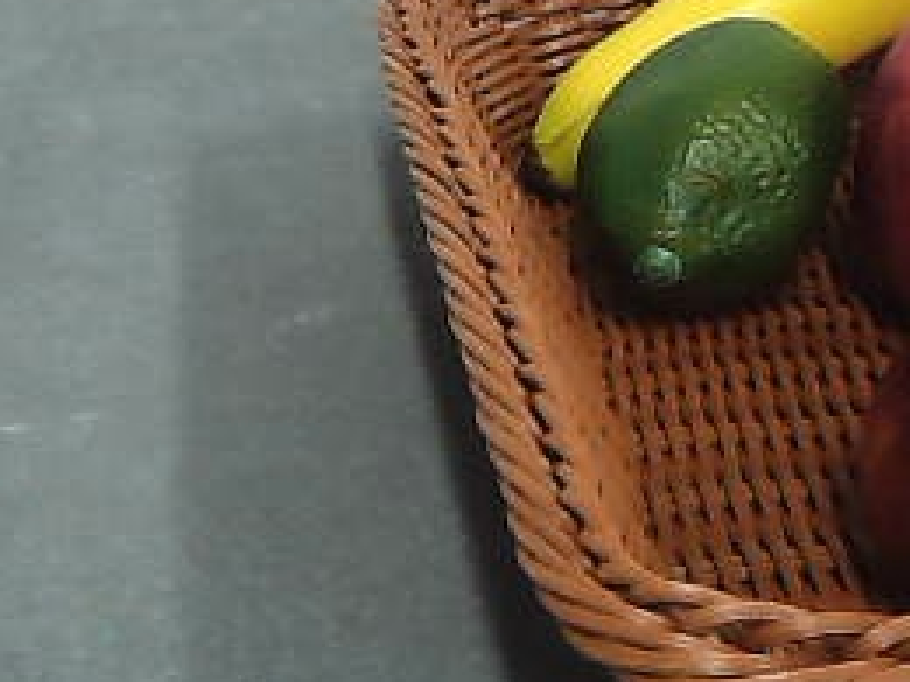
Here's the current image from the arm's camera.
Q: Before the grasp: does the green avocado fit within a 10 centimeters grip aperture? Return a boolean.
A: true
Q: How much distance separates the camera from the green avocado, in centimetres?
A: 33.9 centimeters
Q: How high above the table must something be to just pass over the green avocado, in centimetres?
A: 6.7 centimeters
